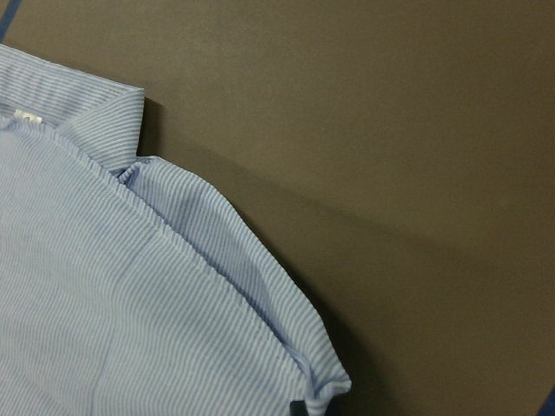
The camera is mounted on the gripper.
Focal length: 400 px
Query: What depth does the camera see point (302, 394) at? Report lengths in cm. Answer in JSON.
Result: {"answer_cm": 17}
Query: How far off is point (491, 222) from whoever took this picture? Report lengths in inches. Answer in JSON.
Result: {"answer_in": 7}
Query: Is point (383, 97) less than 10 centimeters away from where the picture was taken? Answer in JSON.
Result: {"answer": false}
